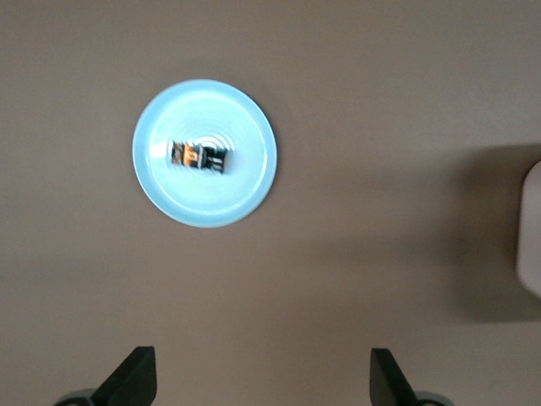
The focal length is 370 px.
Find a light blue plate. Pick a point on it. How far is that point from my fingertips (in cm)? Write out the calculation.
Where the fingertips would meet: at (263, 368), depth: about 16.4 cm
Light blue plate: at (200, 112), depth: about 47.0 cm
Forward = object depth - fingertip depth = 47.0 - 16.4 = 30.6 cm
Right of the fingertips: about -10.0 cm
Down from the fingertips: about -21.4 cm
Distance = sqrt(forward^2 + right^2 + down^2) = sqrt(30.6^2 + (-10.0)^2 + (-21.4)^2) = 38.7 cm
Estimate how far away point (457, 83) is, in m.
0.48
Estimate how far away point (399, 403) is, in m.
0.11
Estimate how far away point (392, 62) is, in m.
0.47
